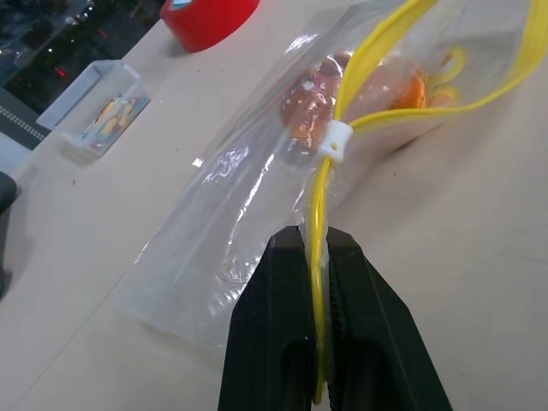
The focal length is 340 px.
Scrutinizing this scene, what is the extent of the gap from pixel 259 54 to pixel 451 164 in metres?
0.214

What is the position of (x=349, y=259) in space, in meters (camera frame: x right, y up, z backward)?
(0.016, -0.011, -0.072)

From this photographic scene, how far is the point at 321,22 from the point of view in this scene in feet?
0.869

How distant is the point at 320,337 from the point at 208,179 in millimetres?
168

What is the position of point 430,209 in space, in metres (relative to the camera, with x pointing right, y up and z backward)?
(0.062, 0.000, -0.134)

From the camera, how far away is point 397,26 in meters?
0.100

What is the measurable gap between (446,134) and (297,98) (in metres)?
0.090

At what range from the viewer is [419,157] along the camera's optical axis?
0.150 m

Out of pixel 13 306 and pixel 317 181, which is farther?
pixel 13 306

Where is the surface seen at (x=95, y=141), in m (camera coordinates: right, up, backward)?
(-0.190, 0.072, -0.359)

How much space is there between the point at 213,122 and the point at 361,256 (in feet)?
0.711

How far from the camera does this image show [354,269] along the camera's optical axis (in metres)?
0.070

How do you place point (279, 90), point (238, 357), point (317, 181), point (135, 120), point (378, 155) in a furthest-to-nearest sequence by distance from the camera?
1. point (135, 120)
2. point (279, 90)
3. point (378, 155)
4. point (317, 181)
5. point (238, 357)

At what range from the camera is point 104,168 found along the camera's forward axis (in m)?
0.336

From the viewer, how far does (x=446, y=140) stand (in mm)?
147

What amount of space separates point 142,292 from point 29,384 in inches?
3.75

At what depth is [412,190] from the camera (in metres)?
0.143

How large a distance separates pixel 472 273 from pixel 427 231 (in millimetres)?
22

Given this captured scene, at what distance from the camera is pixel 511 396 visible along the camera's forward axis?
92 millimetres

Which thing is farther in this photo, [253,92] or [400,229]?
[253,92]

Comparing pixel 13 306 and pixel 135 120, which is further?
pixel 135 120

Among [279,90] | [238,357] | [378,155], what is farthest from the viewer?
[279,90]

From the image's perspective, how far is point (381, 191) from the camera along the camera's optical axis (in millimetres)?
150
